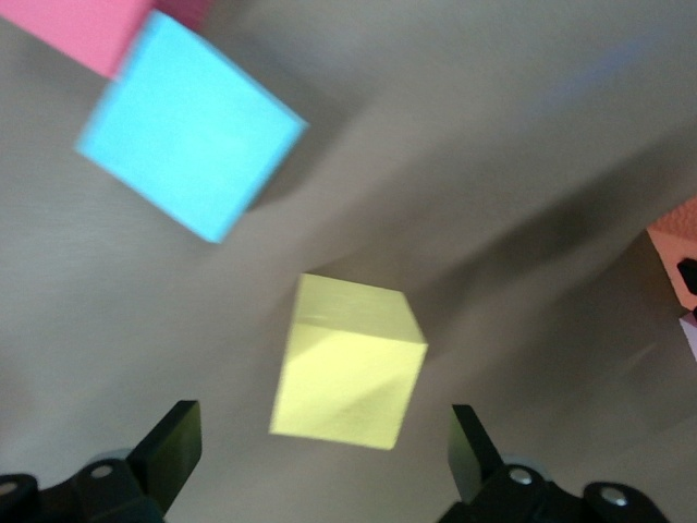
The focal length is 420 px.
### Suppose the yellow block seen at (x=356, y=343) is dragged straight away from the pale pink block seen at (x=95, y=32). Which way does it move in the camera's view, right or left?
right

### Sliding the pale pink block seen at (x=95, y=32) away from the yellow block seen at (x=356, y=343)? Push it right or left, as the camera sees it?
left

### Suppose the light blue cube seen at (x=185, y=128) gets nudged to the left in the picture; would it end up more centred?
no

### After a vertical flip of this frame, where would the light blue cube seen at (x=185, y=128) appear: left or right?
left

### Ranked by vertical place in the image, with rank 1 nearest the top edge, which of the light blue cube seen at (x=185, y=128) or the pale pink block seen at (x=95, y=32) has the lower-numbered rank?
the pale pink block

